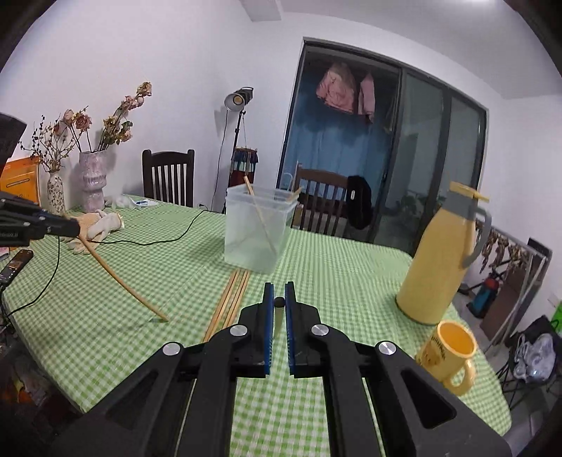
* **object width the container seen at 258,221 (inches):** 5.5
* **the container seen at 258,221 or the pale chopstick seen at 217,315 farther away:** container
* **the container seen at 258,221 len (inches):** 8.6
